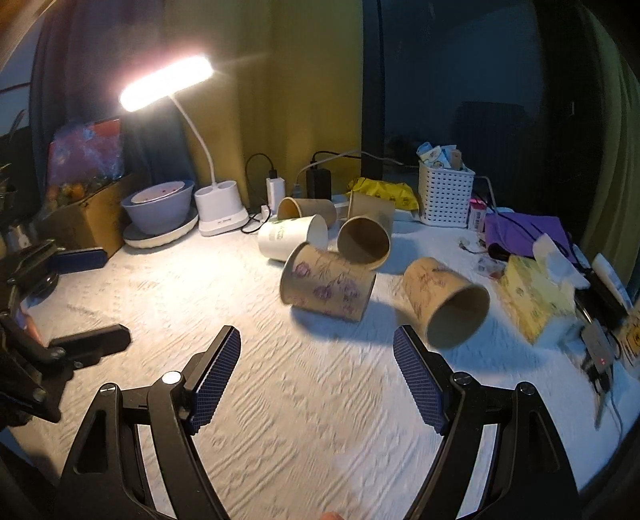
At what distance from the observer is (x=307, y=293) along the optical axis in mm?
236

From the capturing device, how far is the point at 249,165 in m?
0.47

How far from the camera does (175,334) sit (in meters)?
0.24

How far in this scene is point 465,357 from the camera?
0.20 meters

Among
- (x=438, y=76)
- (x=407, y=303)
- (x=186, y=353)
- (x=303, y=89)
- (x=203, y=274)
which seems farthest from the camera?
(x=438, y=76)

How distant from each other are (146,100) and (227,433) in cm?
43.5

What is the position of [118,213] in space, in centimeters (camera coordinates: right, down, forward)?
(-42.0, -10.2, 39.0)

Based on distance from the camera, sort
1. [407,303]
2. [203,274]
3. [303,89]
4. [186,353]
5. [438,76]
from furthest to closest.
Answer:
[438,76] > [303,89] > [203,274] > [407,303] > [186,353]

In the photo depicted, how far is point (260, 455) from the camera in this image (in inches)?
5.37

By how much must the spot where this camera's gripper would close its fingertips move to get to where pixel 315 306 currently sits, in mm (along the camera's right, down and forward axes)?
(-2, 7, 113)

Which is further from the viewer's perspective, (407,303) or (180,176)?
(180,176)

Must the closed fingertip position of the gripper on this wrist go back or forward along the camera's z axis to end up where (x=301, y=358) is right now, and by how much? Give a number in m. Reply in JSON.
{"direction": "forward", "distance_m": 0.087}

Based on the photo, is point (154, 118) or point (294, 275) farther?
point (154, 118)

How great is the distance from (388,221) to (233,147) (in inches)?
12.77

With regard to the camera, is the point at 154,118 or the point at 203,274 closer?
the point at 203,274

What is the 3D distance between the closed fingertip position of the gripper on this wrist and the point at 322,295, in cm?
10.3

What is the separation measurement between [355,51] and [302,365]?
0.49m

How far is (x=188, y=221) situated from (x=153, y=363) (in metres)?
0.32

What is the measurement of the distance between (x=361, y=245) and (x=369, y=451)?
0.27 meters

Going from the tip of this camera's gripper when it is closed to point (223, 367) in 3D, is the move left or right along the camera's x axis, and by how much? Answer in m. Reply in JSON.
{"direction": "left", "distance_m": 0.041}

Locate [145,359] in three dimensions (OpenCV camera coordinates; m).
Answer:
(-0.182, 0.104, 0.200)

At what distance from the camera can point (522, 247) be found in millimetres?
308

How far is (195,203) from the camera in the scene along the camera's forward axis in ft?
1.56

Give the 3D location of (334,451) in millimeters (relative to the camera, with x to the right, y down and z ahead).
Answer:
(13, 137, 140)

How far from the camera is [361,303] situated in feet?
0.73

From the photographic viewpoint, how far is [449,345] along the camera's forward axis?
0.678 ft

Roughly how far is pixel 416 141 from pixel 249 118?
0.39 meters
